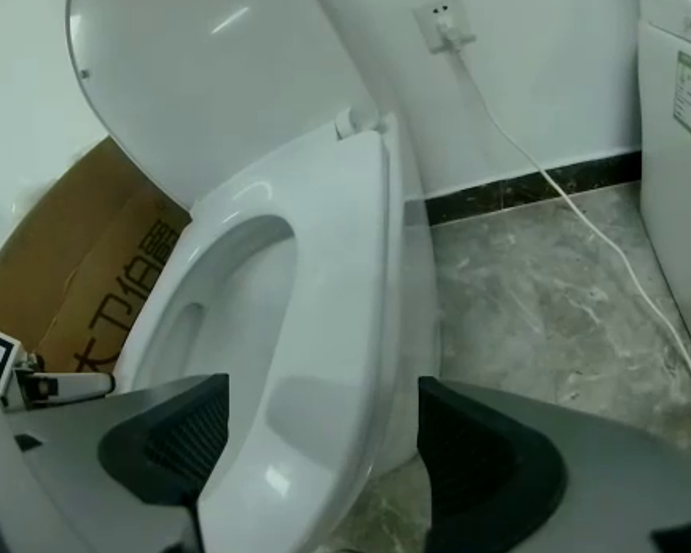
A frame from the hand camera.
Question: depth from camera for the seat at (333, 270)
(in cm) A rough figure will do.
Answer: 15 centimeters

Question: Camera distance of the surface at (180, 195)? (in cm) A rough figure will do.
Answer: 33 centimeters

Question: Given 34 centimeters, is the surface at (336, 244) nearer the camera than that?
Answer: yes

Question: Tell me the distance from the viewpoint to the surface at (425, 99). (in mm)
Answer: 386 millimeters

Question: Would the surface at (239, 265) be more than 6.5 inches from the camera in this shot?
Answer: yes

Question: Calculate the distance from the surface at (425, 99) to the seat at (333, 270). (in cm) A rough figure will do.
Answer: 44 centimeters

